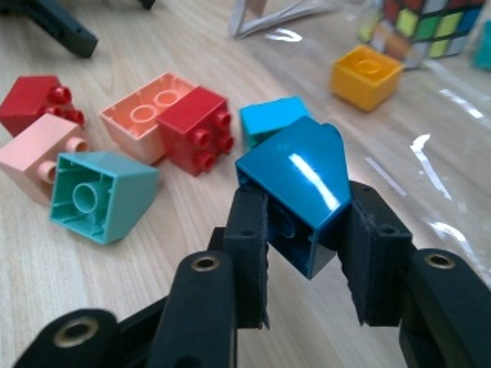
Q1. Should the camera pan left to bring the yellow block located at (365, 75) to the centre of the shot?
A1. no

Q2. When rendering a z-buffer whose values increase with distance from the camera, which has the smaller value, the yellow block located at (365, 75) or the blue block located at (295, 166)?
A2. the blue block

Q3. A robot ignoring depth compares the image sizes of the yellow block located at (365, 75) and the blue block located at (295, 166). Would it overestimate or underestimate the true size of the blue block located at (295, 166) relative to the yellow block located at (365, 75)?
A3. overestimate

